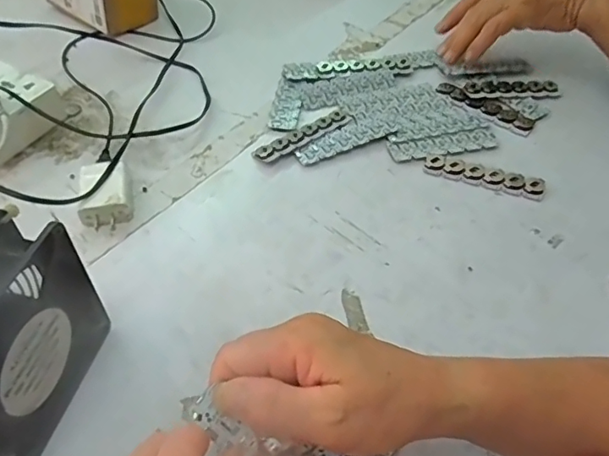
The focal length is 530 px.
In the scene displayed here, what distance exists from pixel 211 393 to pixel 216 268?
6.55 inches

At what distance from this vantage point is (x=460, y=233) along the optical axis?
1.455ft

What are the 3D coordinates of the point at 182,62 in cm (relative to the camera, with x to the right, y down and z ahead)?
(-13.8, -18.8, 59.5)

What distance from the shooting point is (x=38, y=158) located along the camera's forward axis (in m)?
0.49

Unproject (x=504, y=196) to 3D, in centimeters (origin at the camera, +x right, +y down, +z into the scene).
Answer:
(18.0, -2.9, 47.4)

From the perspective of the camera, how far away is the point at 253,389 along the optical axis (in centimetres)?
25.0

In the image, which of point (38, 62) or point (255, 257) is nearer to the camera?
point (255, 257)

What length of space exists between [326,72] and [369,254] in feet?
0.79

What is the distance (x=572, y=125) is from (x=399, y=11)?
0.28 m

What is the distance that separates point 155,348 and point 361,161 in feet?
0.83

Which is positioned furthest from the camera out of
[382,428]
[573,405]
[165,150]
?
[165,150]

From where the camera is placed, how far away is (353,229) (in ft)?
1.47

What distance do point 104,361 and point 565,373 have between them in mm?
292

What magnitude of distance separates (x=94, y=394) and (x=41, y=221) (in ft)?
0.56

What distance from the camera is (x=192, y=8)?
0.65 meters

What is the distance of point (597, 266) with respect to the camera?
426 millimetres

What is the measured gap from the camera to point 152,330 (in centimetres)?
37.9

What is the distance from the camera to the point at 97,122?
0.53 metres

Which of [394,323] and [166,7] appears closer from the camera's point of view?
[394,323]

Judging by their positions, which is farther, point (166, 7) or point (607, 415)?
point (166, 7)

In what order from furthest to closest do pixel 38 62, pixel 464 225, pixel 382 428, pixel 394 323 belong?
pixel 38 62 → pixel 464 225 → pixel 394 323 → pixel 382 428

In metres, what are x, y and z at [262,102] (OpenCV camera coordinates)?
(-0.044, -0.132, 0.556)

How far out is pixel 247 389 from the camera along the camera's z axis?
0.821 ft
